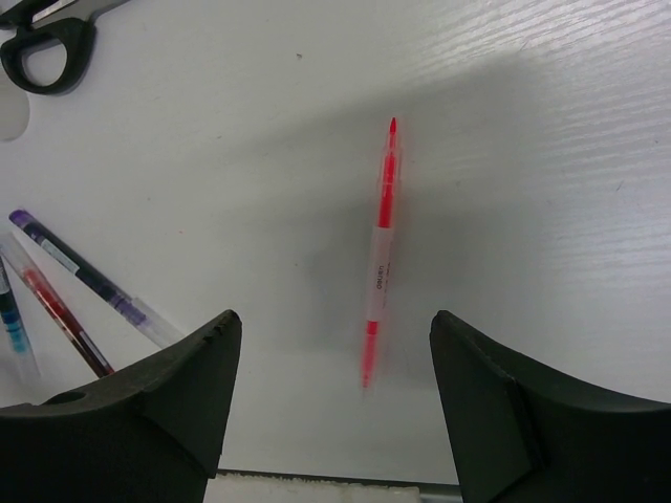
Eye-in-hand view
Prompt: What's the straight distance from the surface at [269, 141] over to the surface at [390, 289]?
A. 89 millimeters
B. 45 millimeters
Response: A

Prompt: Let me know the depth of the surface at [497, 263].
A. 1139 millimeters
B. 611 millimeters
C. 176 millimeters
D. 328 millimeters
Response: C

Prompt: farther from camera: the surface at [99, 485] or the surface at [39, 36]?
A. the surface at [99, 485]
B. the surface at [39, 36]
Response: B

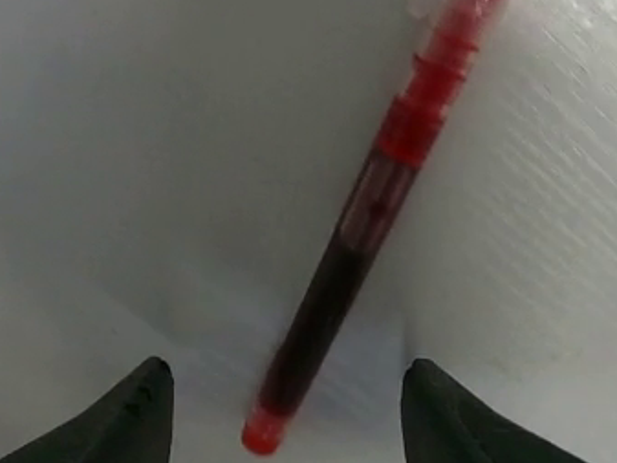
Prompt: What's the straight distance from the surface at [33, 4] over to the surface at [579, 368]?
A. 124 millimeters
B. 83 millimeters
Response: A

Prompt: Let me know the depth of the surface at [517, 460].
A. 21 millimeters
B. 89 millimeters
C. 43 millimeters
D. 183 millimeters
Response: B

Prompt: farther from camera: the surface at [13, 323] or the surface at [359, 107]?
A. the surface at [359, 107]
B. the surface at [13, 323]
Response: B

